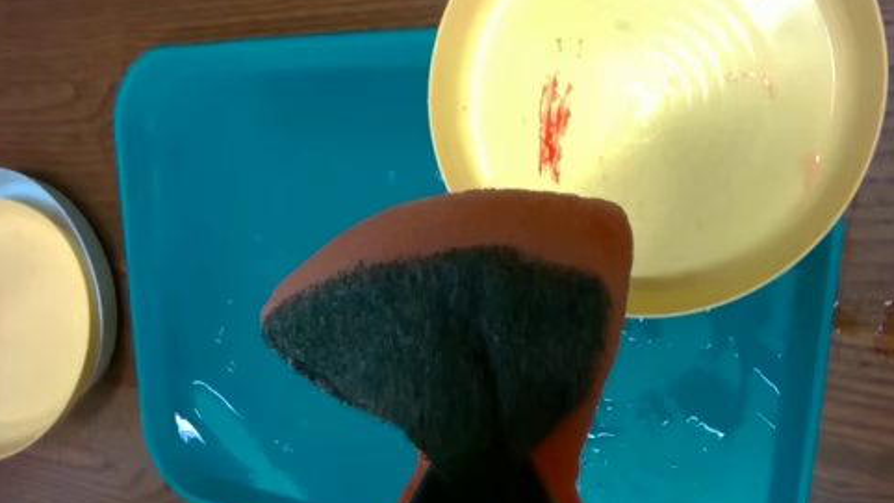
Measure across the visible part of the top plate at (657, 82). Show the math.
Physical size ≈ 18.5 cm
Edges: (431, 124), (880, 124)
Size in pixels = 880 − 431 = 449 px
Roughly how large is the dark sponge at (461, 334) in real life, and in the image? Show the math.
Physical size ≈ 3.5 cm
Edges: (365, 264), (567, 411)
Size in pixels = √((567 − 365)² + (411 − 264)²) = 250 px
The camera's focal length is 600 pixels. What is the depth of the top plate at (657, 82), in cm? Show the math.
Depth = focal length × physical size ÷ size in pixels = 600 × 18.5 ÷ 449 = 24.7 cm
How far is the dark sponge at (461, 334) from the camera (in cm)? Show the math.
Depth = focal length × physical size ÷ size in pixels = 600 × 3.5 ÷ 250 = 8.4 cm
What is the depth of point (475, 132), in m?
0.293
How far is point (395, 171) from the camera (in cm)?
33.3
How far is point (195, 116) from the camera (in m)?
0.377
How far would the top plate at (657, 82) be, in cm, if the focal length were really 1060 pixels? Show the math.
Depth = focal length × physical size ÷ size in pixels = 1060 × 18.5 ÷ 449 = 43.7 cm
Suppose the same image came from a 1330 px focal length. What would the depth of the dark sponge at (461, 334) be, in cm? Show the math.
Depth = focal length × physical size ÷ size in pixels = 1330 × 3.5 ÷ 250 = 18.6 cm
